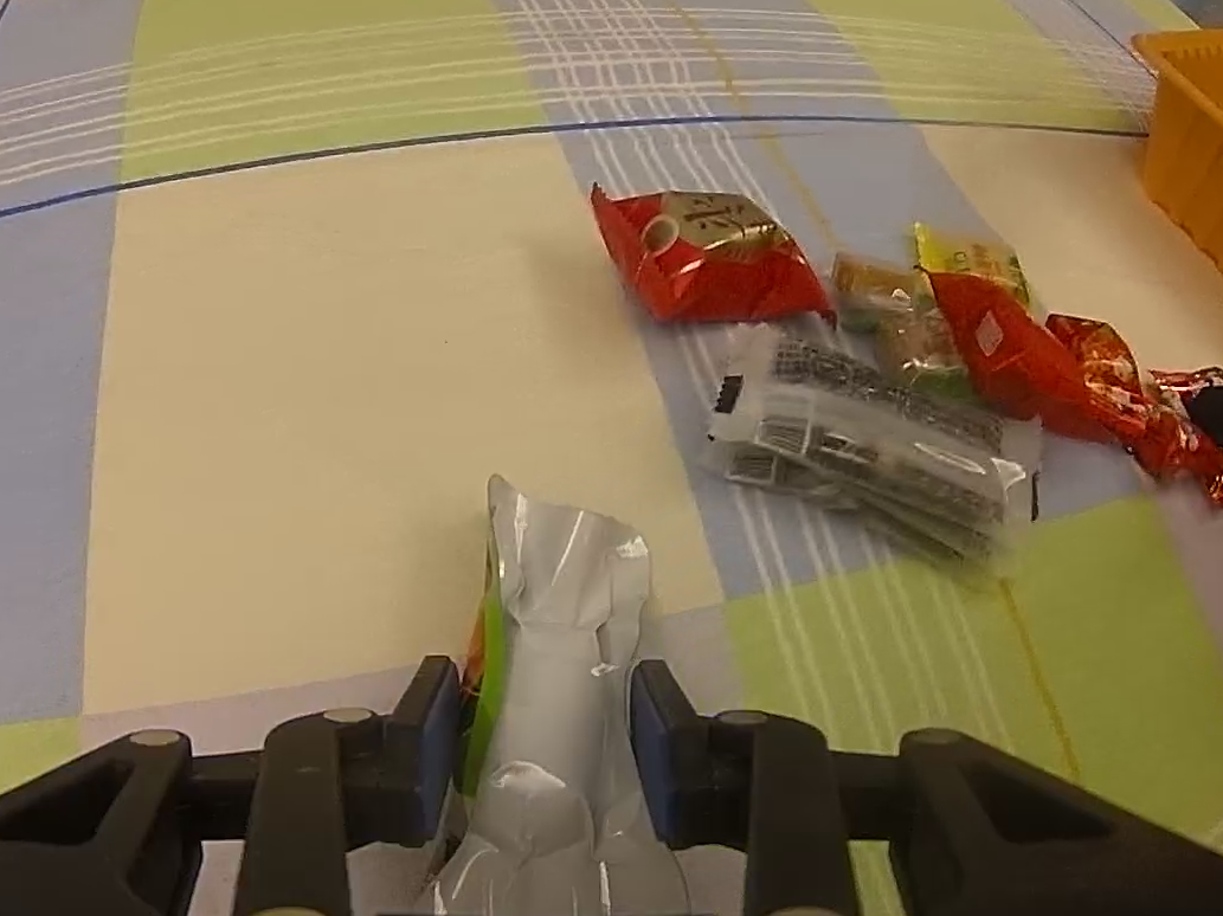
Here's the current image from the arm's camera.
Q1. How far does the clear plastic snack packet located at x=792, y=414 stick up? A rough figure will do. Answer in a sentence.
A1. As it sits, the clear plastic snack packet located at x=792, y=414 is 2 centimetres tall.

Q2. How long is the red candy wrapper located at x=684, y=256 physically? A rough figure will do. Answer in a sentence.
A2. A ruler laid along the red candy wrapper located at x=684, y=256 would read about 5 centimetres.

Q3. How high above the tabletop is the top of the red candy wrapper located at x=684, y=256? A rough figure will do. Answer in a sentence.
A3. Measured up from the tabletop, the highest point of the red candy wrapper located at x=684, y=256 is at 3 centimetres.

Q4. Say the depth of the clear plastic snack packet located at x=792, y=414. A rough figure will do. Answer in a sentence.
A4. The clear plastic snack packet located at x=792, y=414 appears at a camera distance of 20 centimetres.

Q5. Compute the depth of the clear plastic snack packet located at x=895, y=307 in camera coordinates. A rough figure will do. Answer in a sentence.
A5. The clear plastic snack packet located at x=895, y=307 has a depth from the camera of 22 centimetres.

